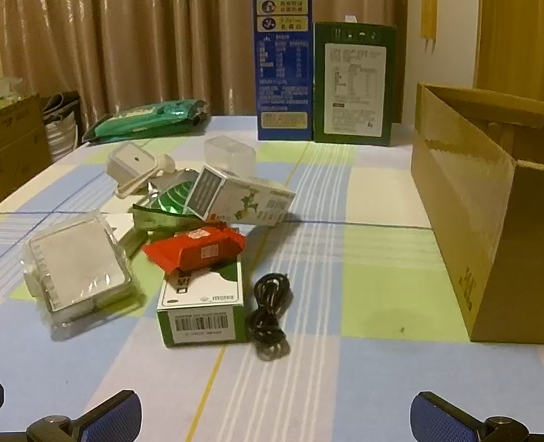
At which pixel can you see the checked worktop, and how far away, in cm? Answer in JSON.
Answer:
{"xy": [332, 410], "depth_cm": 21.0}

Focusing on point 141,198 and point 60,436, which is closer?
point 60,436

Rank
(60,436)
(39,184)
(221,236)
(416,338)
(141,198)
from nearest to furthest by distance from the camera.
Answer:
(60,436) < (416,338) < (221,236) < (141,198) < (39,184)

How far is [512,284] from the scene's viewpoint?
0.229 meters

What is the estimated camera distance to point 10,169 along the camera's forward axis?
1155 millimetres

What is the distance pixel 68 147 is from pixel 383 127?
1.374m

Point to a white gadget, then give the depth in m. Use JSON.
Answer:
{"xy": [134, 166], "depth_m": 0.500}

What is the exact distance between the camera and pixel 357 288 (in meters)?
0.319

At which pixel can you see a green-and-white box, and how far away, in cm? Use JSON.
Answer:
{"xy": [202, 309], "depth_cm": 25.1}

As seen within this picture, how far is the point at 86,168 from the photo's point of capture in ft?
2.032

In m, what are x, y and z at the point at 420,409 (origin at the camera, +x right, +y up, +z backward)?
(0.047, -0.057, -0.112)

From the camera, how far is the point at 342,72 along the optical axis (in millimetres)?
609

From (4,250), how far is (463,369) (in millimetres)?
467

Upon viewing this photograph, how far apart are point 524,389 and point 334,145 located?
504 millimetres

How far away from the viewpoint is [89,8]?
1.476m

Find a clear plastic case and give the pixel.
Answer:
(78, 267)

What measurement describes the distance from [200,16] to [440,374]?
5.170 ft

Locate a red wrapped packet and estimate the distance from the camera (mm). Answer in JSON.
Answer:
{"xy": [198, 248], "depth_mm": 278}

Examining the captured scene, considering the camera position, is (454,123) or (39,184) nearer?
(454,123)

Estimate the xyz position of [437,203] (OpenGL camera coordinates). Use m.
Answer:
(0.160, 0.021, -0.382)

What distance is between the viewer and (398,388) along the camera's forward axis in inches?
8.78

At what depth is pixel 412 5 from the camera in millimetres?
1261

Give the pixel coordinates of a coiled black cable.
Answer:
[269,314]
